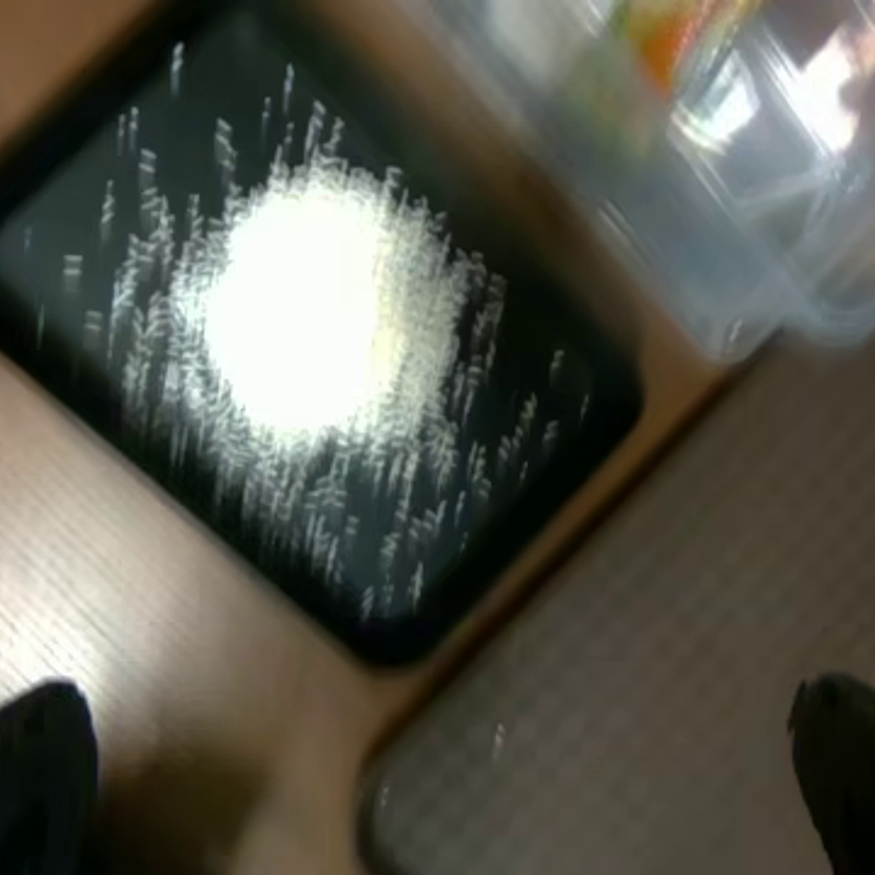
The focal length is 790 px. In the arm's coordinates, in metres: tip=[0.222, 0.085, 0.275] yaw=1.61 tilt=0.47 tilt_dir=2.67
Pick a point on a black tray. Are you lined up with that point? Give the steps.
Black tray: pixel (229, 61)
Going straight down, the gripper lands at: (291, 480)
Gap right in the image: about -0.029 m
Gap up in the image: about 0.188 m
Image right, in the arm's axes = (cos(yaw), sin(yaw)) = (cos(1.61), sin(1.61)) = (-0.039, 0.999)
Image up, in the arm's axes = (-sin(yaw), cos(yaw)) = (-0.999, -0.039)
Move = gap right * image right + gap up * image up = -0.029 * (-0.039, 0.999) + 0.188 * (-0.999, -0.039) = (-0.187, -0.036) m
Goal = tip + move = (0.222, 0.085) + (-0.187, -0.036) = (0.035, 0.049) m
Distance to move = sqrt((-0.187)^2 + (-0.036)^2) = 0.190 m
Lined up (within 0.02 m)? 0.190 >= 0.02, so no
